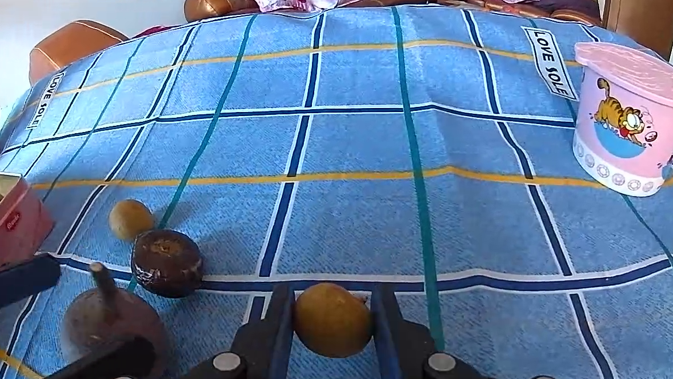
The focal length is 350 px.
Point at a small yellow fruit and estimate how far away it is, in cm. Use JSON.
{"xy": [333, 319], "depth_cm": 10.5}
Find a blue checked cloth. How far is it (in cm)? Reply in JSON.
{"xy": [383, 154], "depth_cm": 22.6}
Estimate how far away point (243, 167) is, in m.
0.231
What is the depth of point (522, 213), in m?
0.180
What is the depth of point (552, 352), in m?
0.116
